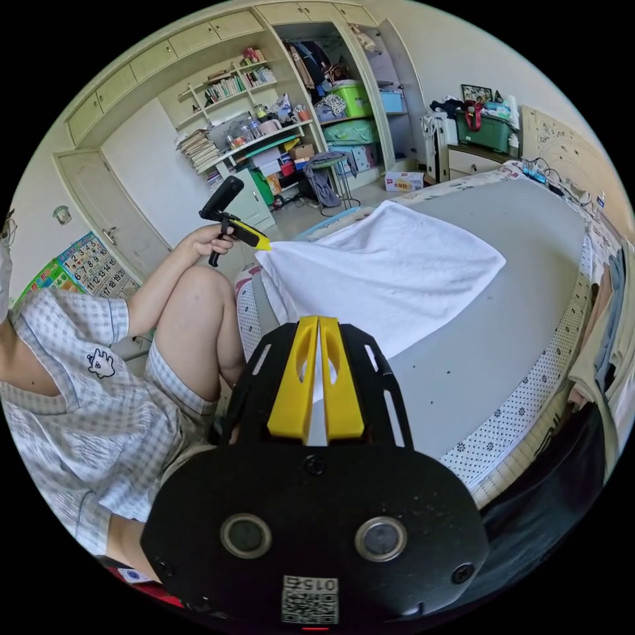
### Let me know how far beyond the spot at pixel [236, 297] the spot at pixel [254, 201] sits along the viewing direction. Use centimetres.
170 cm.

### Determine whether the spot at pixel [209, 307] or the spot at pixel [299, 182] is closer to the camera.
The spot at pixel [209, 307].

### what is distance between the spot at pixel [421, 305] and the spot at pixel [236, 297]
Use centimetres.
56 cm.

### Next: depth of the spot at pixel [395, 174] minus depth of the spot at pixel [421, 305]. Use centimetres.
167 cm.

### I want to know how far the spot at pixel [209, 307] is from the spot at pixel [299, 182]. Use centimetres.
333 cm.

